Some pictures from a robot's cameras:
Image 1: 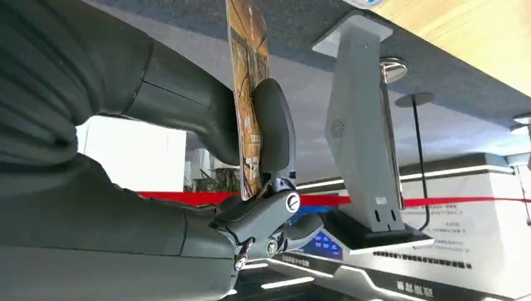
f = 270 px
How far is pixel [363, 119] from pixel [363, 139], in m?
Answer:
0.1 m.
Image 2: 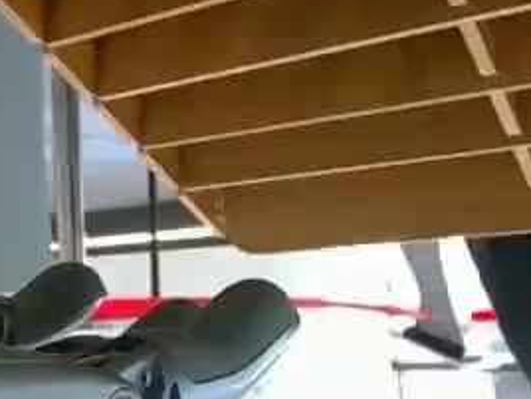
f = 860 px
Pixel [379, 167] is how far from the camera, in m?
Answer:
0.3 m.
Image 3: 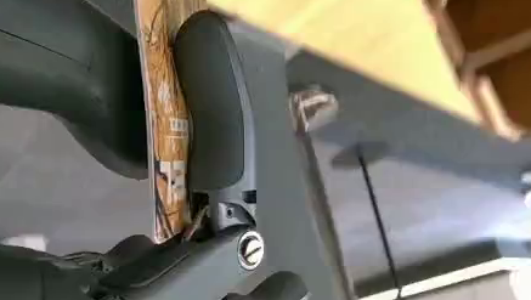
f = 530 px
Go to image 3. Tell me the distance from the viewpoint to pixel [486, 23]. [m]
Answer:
0.2 m.
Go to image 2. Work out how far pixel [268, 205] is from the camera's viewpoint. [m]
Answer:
0.3 m.
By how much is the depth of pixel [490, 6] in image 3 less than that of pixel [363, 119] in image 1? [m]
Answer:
1.1 m.
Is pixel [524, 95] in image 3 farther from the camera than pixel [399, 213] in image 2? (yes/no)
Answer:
No.
